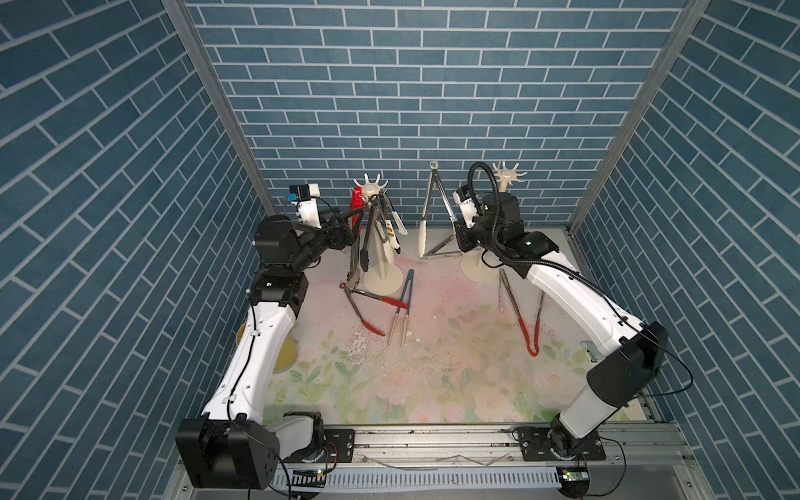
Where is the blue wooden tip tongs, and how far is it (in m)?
(411, 272), 1.084 m
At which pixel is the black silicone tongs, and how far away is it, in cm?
(378, 205), 75.8 cm
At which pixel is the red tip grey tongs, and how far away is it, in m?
(395, 302), 1.004 m
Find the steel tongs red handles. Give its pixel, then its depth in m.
(534, 352), 0.905 m
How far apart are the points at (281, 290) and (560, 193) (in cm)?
103.3
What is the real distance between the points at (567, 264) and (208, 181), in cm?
90.9
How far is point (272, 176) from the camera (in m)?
1.087
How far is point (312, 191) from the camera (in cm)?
59.8
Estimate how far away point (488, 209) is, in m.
0.596
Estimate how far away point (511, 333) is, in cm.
94.8
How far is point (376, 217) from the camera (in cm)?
78.2
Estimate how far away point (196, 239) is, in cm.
79.7
